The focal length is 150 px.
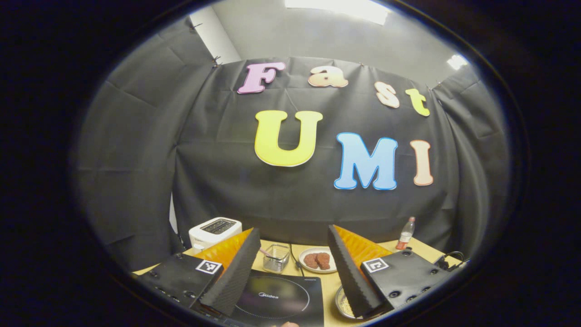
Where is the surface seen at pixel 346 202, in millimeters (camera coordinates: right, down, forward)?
(289, 214, 683)

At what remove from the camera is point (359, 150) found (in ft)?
2.34

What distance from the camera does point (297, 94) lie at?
796 millimetres

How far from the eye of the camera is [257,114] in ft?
2.55

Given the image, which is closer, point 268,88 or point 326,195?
point 326,195

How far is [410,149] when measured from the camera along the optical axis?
0.69 meters

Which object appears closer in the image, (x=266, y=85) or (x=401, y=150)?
(x=401, y=150)

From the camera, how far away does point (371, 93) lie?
29.86 inches

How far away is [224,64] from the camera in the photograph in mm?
926

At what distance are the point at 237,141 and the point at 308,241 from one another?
2.409ft

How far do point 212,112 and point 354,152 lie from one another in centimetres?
92.2

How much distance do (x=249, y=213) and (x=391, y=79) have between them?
5.006ft

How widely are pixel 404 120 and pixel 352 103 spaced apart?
1.367 ft

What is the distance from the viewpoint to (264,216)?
0.71 meters

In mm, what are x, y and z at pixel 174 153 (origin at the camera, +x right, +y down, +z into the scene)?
(-726, -87, 693)

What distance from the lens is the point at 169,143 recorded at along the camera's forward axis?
64.1 cm
